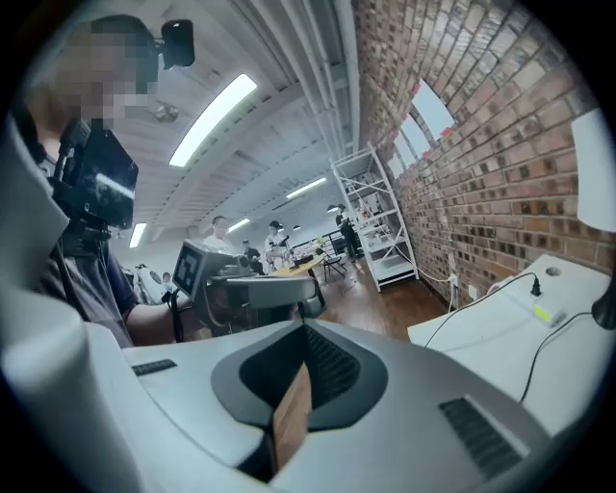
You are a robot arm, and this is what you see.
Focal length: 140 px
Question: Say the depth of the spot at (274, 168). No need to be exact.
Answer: Approx. 3.1m

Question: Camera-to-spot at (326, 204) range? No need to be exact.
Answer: Approx. 4.3m

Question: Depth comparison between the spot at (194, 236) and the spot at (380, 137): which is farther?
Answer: The spot at (194, 236)

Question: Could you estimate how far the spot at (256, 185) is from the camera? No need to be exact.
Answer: Approx. 3.3m

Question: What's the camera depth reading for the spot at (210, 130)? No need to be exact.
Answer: Approx. 1.0m

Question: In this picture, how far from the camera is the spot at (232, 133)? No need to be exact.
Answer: Approx. 1.7m

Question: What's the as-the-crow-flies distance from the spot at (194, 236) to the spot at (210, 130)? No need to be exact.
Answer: Approx. 4.1m

